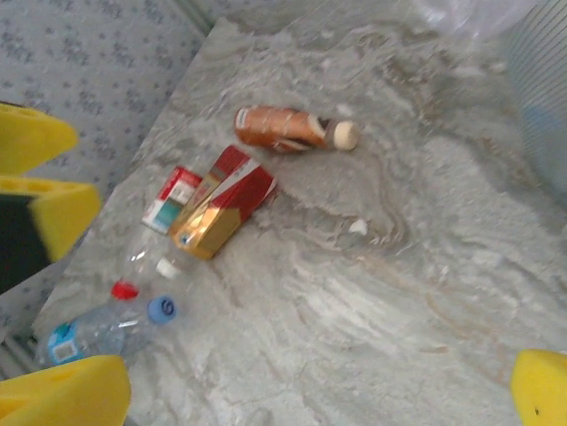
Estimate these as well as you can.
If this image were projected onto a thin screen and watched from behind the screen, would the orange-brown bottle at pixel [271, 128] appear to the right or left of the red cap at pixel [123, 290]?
Left

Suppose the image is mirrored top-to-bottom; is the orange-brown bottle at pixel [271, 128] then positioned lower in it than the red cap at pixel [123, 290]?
Yes

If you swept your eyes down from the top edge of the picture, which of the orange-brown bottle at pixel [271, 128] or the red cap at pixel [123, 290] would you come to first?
The orange-brown bottle

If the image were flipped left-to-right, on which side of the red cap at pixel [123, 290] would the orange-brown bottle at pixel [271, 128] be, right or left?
Left

